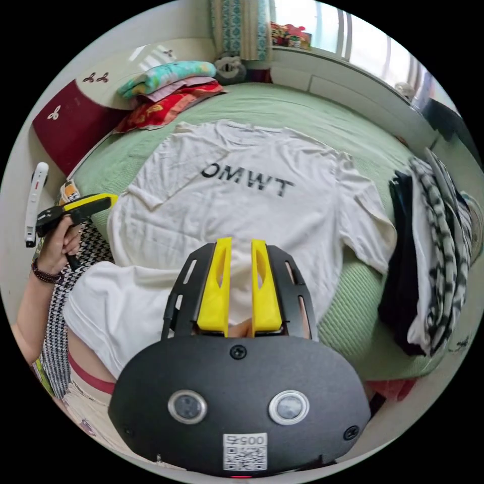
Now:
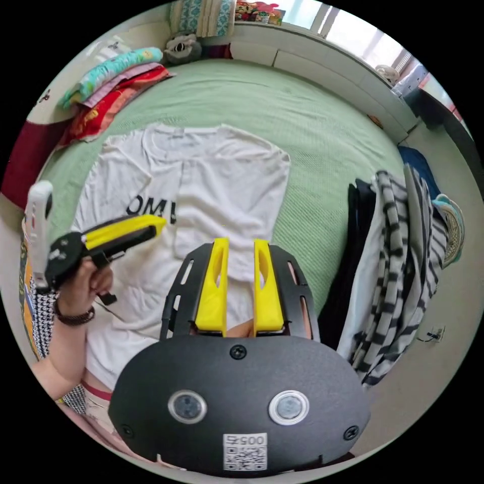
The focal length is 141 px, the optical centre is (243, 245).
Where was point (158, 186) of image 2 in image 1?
[236, 159]
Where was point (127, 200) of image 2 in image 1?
[204, 165]
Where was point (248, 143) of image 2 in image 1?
[308, 142]
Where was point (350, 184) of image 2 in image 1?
[389, 181]
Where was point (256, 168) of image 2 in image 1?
[318, 159]
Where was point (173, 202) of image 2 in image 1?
[250, 171]
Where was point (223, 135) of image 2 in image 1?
[287, 134]
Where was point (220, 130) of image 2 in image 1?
[284, 131]
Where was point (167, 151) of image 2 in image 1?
[241, 138]
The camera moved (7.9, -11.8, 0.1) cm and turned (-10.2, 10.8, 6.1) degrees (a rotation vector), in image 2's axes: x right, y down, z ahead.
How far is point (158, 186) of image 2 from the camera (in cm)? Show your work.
In image 1: (236, 159)
Lens distortion: too large to triangulate
Depth by eye ≈ 23.5 cm
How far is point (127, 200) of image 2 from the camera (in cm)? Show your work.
In image 1: (204, 165)
Lens distortion: too large to triangulate
Depth by eye ≈ 22.1 cm
